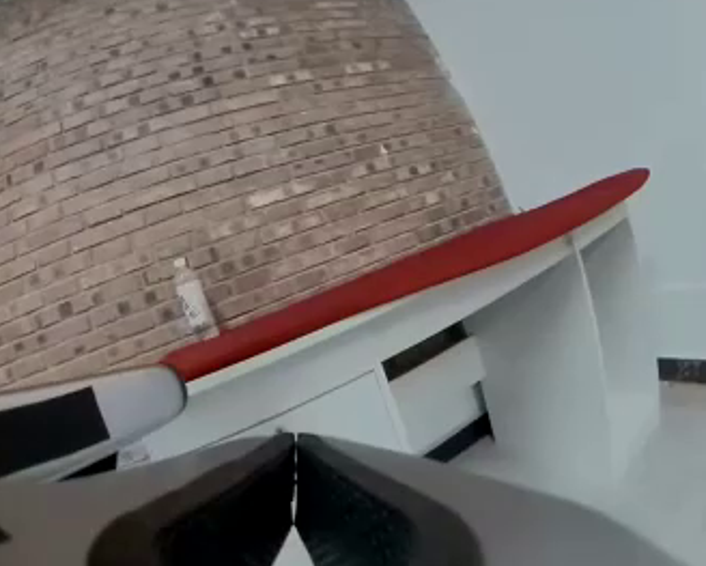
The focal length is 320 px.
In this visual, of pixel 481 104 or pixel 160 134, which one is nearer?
pixel 160 134

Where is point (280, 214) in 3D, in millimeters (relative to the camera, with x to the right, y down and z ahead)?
(-223, -218, 987)

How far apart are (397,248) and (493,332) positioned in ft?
1.371

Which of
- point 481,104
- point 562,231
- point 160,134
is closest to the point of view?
point 562,231

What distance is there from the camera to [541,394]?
83.7 cm

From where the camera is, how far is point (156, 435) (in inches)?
13.04

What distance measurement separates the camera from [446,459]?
1.091 meters

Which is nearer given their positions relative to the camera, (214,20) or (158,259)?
(158,259)

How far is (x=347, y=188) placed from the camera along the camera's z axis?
1081mm

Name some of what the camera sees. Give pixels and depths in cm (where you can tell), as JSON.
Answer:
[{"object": "desk", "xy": [463, 285]}, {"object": "drawers", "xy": [461, 384], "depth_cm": 99.8}]

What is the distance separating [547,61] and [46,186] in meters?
1.718

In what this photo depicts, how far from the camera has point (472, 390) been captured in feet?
3.752

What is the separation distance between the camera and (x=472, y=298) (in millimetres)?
540

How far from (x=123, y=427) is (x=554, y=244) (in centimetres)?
74.6

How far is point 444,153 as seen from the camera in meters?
1.256

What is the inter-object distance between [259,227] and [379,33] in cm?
103.2

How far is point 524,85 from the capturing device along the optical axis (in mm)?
1074

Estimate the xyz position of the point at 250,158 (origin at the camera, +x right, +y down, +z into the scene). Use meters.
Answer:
(-0.319, -0.404, 0.963)
